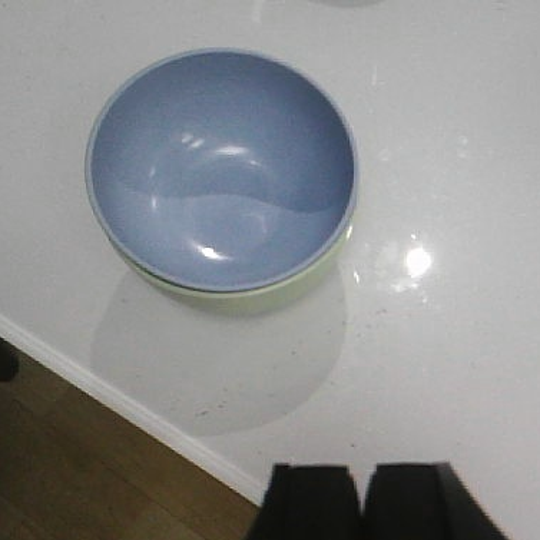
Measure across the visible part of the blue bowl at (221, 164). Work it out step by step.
Physical size ≈ 13.5 cm
Edge pixels: (86, 172), (355, 172)
Size in pixels = 355 − 86 = 269 px
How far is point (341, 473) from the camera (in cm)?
10.8
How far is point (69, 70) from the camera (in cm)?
49.2
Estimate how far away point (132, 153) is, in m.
0.386
